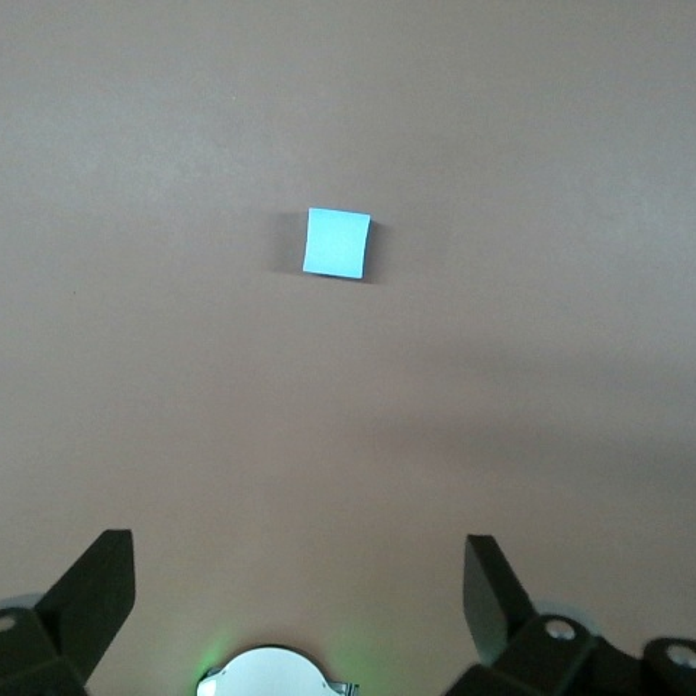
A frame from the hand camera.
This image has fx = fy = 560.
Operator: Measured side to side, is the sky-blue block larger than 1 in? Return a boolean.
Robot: true
